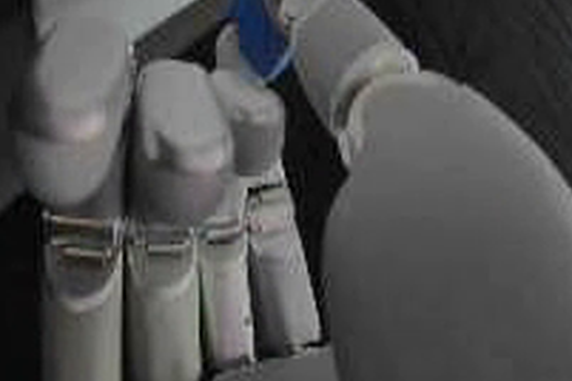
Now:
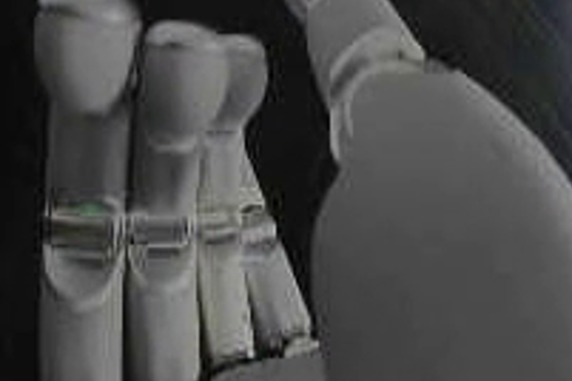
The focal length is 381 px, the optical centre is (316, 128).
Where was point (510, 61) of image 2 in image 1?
[561, 136]
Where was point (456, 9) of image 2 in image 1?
[515, 86]
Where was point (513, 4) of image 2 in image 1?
[564, 79]
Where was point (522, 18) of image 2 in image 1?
[571, 93]
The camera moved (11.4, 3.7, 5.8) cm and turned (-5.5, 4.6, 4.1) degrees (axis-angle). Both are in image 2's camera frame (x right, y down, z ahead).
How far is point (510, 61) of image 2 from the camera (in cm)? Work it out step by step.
In image 1: (561, 136)
Lens distortion: too large to triangulate
Estimated depth ~ 132.8 cm
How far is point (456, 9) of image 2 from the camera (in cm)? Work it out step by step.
In image 1: (515, 86)
Lens distortion: too large to triangulate
Estimated depth ~ 121.8 cm
